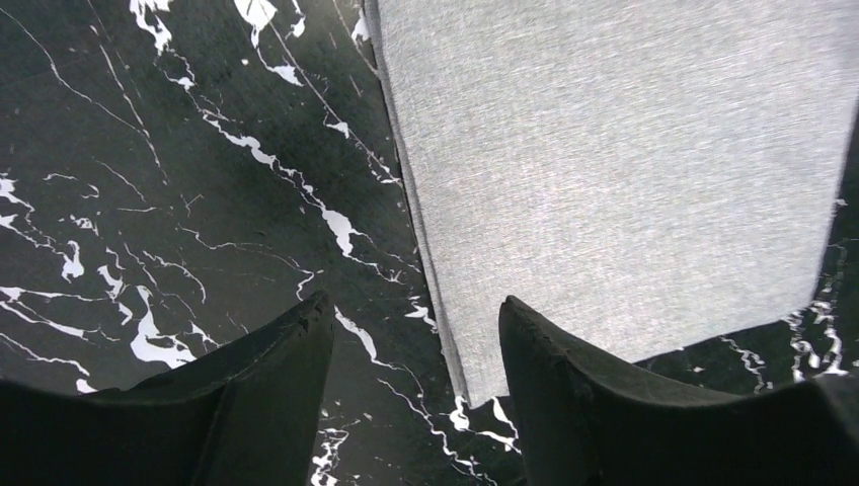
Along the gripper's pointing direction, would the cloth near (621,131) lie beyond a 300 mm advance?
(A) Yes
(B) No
(B)
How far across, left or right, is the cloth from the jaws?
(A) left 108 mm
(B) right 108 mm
(B)
